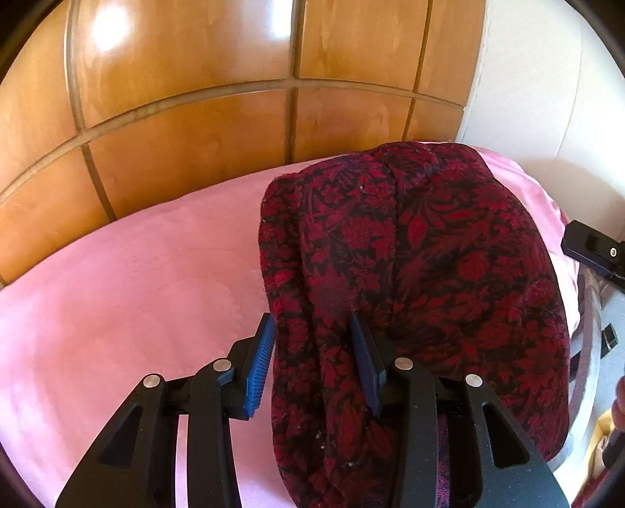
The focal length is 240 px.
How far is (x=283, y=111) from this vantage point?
1.219 feet

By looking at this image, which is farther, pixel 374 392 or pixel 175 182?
pixel 175 182

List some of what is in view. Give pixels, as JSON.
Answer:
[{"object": "floral garment", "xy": [410, 281]}]

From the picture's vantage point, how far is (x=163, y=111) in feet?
0.859

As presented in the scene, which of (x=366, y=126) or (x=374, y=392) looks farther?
(x=366, y=126)

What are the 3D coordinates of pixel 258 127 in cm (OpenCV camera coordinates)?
(-9.4, -22.9, 37.0)

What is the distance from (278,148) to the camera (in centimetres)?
42.0

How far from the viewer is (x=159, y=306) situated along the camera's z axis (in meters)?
0.183

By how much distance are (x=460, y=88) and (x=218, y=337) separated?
946mm

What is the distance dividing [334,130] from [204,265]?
39.9 cm

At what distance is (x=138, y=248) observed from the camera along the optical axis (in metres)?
0.230

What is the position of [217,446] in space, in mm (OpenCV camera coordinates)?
(-23, 47, 43)

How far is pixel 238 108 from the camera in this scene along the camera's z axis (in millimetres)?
326

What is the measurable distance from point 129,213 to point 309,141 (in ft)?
1.218

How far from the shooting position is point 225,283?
0.209 m

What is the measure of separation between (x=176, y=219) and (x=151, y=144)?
0.497 ft

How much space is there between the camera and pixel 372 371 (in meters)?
0.078

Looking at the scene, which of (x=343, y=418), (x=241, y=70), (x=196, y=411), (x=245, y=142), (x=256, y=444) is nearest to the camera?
(x=196, y=411)
